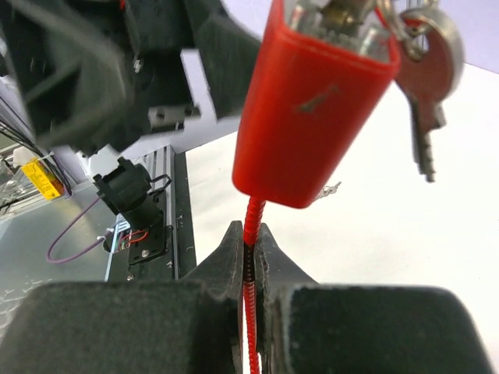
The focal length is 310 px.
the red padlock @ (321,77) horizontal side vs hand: Right.
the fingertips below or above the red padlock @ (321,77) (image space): Below.
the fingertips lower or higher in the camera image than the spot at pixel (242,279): Higher.
